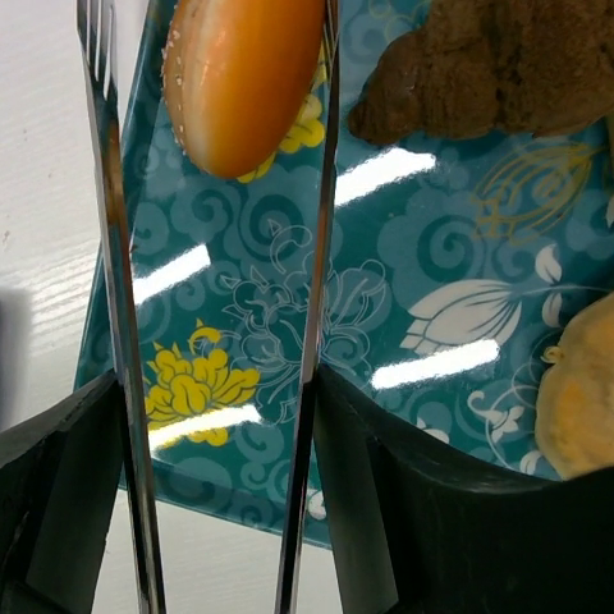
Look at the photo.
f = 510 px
(1) Which side should the gripper move toward to decrease its distance from the pale roll at pixel 594,384?
Solution: right
(2) In the image, going from the pale roll at pixel 594,384 to the orange bread roll at pixel 241,70, is the direction up or down?
Solution: up
(3) Will moving the gripper forward by 10cm undershoot the tray at pixel 247,333 at the fingertips? True or false?
Solution: false
(4) If the robot picked up the tray at pixel 247,333 and carried it over to the orange bread roll at pixel 241,70, would it move up or down in the image?
Solution: up
(5) Can you tell me if the pale roll at pixel 594,384 is right or left of the orange bread roll at pixel 241,70 in this shot?
Solution: right
(6) which direction does the tray at pixel 247,333 need to be dragged to reach the pale roll at pixel 594,384, right or left?
Solution: right
